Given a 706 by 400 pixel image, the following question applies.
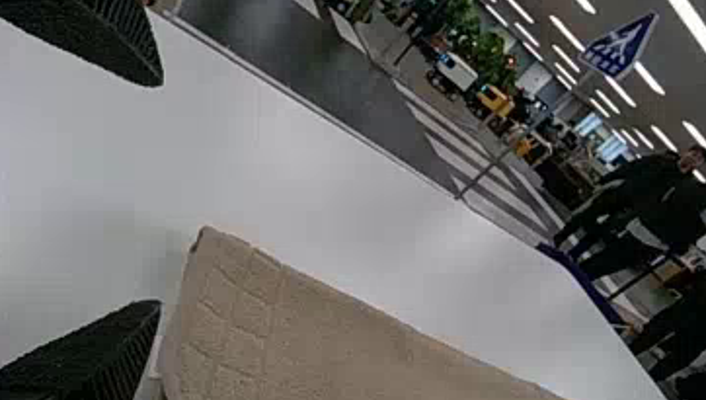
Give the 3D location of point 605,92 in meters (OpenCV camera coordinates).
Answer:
(4.232, -1.807, 7.261)

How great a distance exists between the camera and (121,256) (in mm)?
270

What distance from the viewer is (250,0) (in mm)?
4499

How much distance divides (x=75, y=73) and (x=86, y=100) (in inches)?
1.51

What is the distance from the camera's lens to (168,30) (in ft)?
1.830

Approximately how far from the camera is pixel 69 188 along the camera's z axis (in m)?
0.278

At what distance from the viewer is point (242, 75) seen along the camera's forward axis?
2.027ft

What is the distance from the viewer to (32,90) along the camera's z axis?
1.029 ft

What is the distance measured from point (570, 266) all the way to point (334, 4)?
751.1 centimetres

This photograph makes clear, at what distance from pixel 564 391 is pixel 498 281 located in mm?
183

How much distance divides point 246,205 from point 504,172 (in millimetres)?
7006

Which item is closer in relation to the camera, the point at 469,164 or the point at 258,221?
the point at 258,221

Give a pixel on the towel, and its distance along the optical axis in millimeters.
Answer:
(346, 350), 315 millimeters

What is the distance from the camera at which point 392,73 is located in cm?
689.9

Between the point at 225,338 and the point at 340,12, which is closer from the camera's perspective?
the point at 225,338

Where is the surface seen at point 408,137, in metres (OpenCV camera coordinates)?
(0.591, -0.675, 4.594)

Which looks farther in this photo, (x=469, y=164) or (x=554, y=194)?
(x=554, y=194)

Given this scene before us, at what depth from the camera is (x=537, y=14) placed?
7.284 meters
